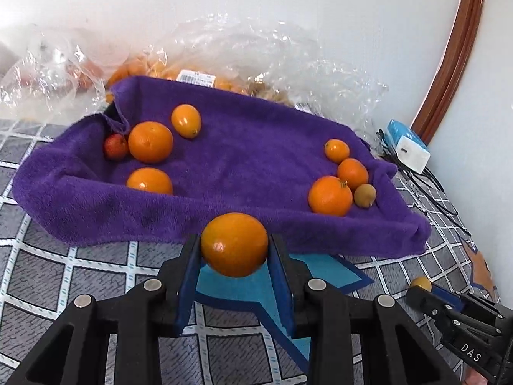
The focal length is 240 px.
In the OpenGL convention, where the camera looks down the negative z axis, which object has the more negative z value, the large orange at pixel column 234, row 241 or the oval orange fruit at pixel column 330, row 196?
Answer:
the oval orange fruit
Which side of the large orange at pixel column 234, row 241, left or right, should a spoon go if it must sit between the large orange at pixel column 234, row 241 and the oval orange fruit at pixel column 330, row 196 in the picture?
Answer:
right
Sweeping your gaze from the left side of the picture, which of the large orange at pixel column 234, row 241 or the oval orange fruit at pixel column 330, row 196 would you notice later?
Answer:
the oval orange fruit
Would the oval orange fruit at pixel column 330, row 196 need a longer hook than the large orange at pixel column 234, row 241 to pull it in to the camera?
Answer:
yes
